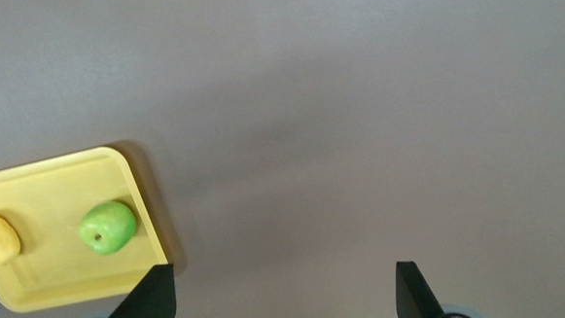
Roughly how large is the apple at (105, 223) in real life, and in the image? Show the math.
Real span ≈ 7.5 cm
Edges: (91, 210), (125, 243)
Span in pixels = √((125 − 91)² + (243 − 210)²) = 47 px
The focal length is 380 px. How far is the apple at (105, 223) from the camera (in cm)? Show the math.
Distance from the camera = focal length × real span ÷ span in pixels = 380 × 7.5 ÷ 47 = 60.6 cm
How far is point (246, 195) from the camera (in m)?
0.627
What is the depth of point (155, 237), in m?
0.624
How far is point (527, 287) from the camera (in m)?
0.651
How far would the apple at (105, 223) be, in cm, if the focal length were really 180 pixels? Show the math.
Distance from the camera = focal length × real span ÷ span in pixels = 180 × 7.5 ÷ 47 = 28.7 cm
